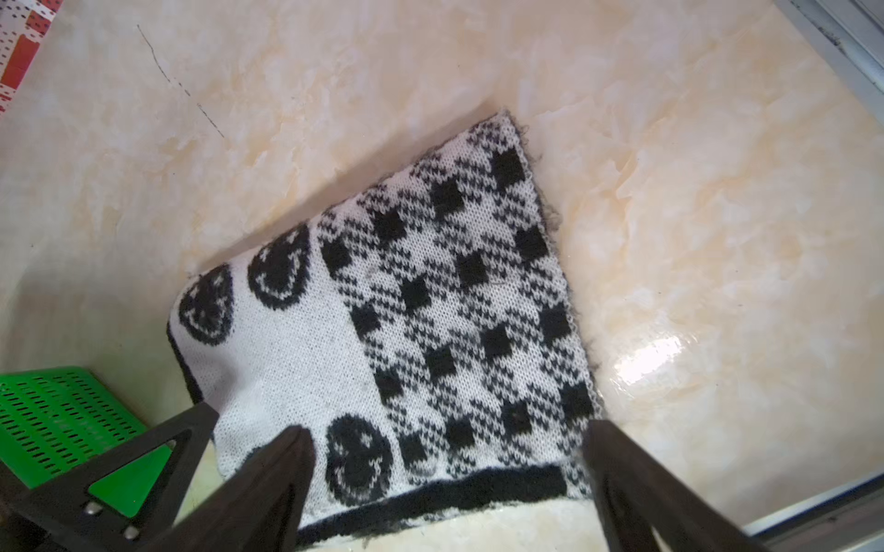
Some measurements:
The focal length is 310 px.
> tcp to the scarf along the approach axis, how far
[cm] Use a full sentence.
Ignoring sideways offset, the scarf is ahead of the fingertips along the approach axis by 11.1 cm.
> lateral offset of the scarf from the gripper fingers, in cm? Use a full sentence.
The lateral move that lines the hand up with the scarf is 4.0 cm to the left.
